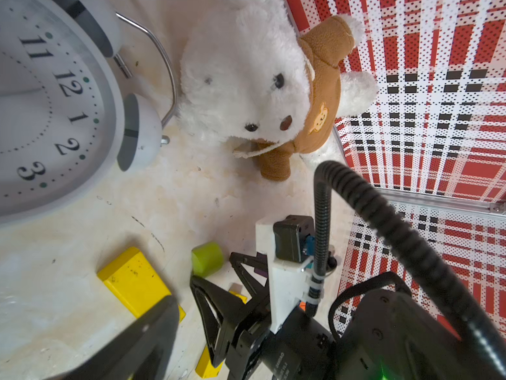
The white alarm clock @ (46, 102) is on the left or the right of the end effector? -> Left
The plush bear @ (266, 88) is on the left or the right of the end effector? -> Left
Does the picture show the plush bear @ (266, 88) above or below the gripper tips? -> Above
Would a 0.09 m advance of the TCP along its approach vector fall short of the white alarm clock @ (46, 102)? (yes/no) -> No
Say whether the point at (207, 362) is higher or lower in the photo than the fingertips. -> Lower
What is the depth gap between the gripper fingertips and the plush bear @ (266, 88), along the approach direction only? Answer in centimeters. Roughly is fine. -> 13 cm
